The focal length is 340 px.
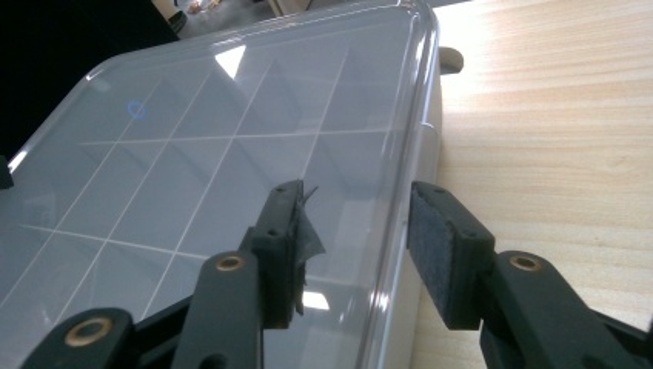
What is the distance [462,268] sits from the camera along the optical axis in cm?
7.3

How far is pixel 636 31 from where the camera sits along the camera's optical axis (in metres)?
0.227

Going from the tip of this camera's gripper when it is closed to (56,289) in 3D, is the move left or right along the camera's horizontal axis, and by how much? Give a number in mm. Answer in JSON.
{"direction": "left", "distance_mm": 172}

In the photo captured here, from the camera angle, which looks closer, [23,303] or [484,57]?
[23,303]

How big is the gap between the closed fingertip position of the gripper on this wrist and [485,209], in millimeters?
119

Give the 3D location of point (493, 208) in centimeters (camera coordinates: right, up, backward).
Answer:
(9.8, -1.4, -19.4)

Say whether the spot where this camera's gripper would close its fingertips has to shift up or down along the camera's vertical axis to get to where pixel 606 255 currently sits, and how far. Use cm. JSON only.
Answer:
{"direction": "down", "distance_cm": 2.9}

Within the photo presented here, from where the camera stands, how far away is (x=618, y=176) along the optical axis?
0.180 meters

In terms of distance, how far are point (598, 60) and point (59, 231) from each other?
1.270ft

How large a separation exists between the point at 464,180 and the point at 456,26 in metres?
0.164

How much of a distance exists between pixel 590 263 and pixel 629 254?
0.055 ft

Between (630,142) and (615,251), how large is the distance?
7.0 centimetres

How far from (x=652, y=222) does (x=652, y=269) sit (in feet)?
0.083

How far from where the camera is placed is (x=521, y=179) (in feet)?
0.650

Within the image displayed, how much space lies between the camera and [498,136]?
219 millimetres

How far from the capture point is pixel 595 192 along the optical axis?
0.590ft

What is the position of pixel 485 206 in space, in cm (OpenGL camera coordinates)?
(9.4, -1.3, -19.6)

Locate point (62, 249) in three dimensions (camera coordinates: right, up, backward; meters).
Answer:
(-0.174, -0.043, -0.219)

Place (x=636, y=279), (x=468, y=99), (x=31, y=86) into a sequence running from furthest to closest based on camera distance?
(x=31, y=86), (x=468, y=99), (x=636, y=279)

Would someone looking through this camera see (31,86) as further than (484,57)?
Yes

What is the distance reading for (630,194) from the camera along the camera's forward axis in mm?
174

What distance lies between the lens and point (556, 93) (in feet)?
0.728

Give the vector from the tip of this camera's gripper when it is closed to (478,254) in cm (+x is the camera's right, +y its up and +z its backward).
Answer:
(2.4, -0.9, 4.0)

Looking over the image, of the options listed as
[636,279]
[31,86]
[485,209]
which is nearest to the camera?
[636,279]

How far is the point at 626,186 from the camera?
0.176 metres

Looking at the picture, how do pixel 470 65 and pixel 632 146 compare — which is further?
pixel 470 65
